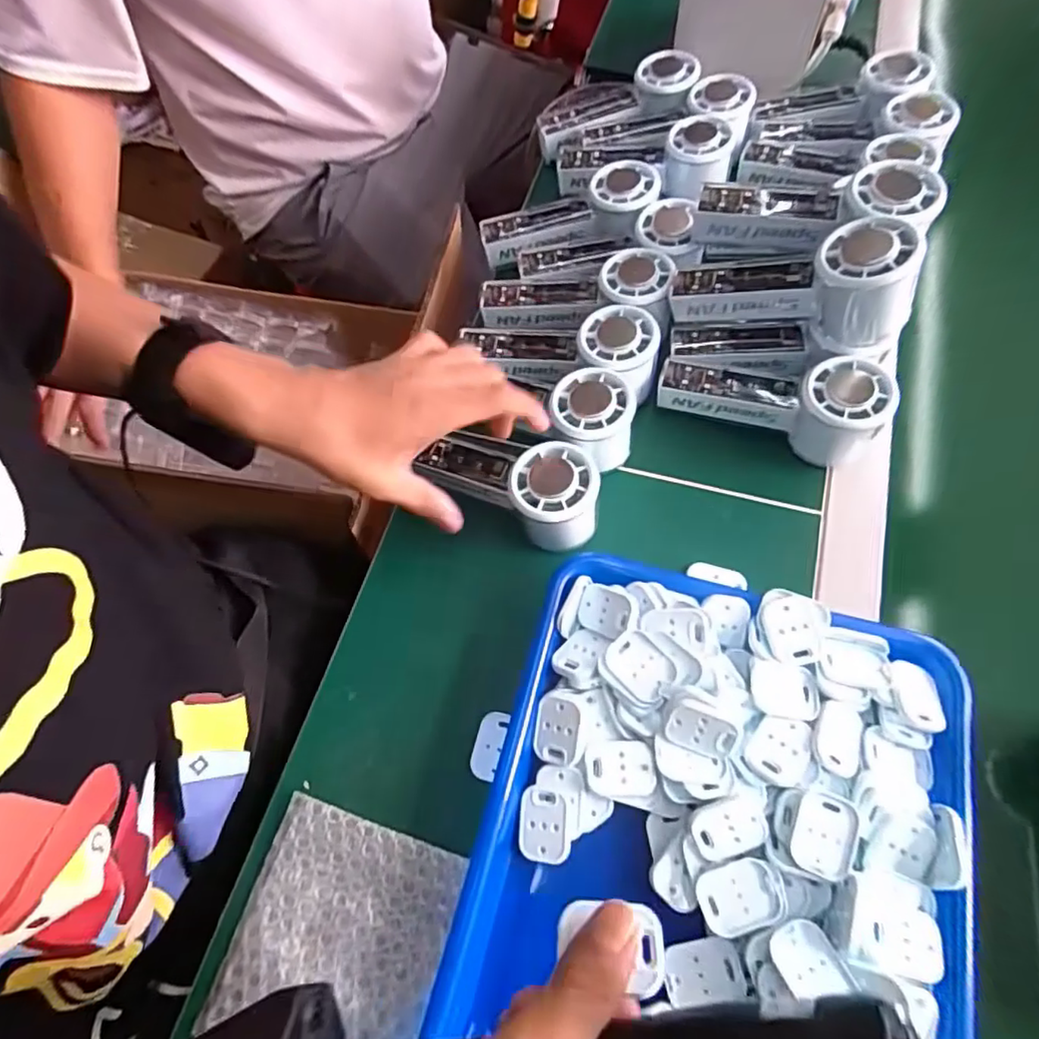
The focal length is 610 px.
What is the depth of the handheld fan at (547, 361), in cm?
46.5
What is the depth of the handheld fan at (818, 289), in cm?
42.0
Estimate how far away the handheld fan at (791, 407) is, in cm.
43.3
